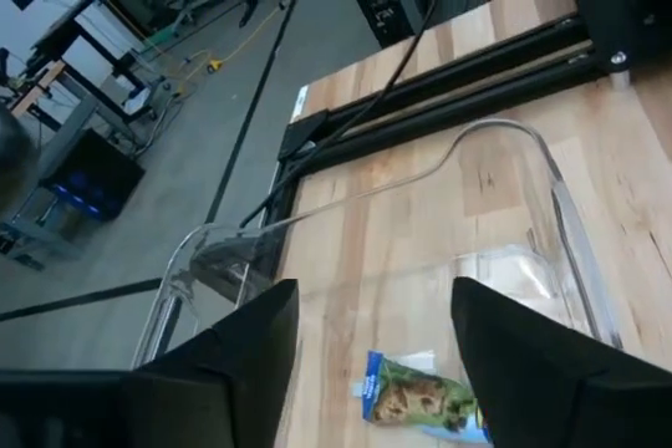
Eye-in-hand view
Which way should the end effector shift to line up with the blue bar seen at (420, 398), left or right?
right
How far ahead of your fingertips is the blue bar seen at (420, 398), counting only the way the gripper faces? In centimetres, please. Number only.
9.3
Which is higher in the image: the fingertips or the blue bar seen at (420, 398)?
the fingertips
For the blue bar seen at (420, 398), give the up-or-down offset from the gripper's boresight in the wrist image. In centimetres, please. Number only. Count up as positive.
-12.1
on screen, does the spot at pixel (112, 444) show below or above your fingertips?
below
